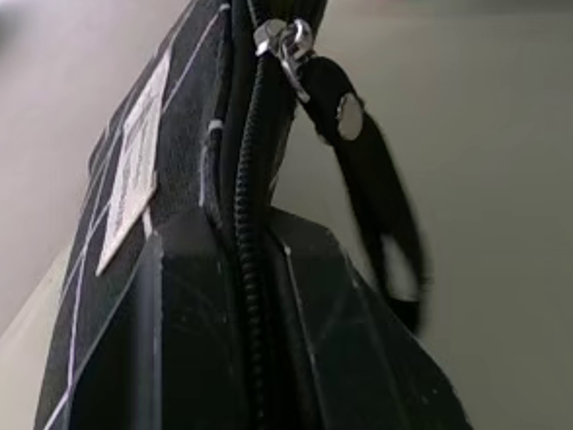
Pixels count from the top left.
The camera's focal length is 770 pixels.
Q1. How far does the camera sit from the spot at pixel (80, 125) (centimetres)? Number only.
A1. 30

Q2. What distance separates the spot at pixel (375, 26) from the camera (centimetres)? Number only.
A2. 27

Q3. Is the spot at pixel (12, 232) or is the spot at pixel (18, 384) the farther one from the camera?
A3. spot at pixel (12, 232)

